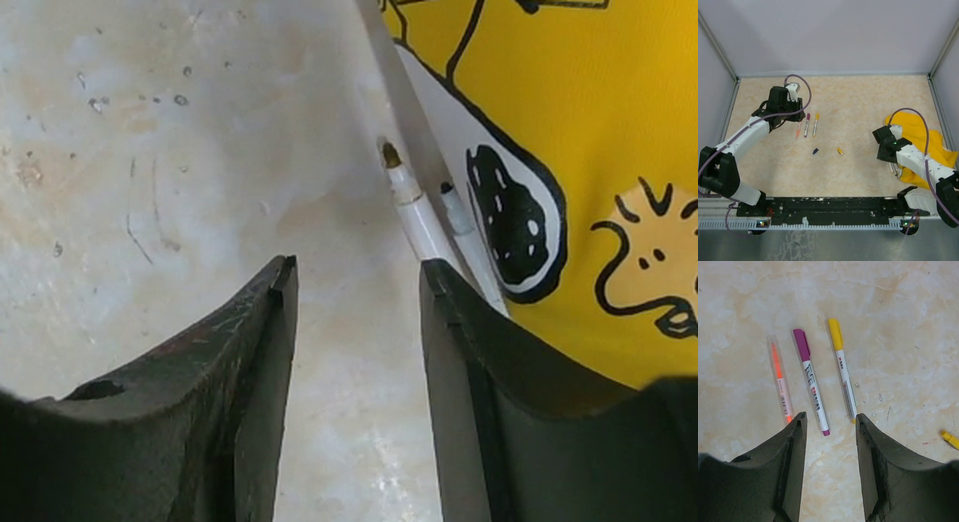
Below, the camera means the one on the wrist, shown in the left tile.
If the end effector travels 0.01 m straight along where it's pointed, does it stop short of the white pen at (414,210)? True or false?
True.
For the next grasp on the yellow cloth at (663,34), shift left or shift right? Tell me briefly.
Right.
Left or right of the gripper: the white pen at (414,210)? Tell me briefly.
Should be right.
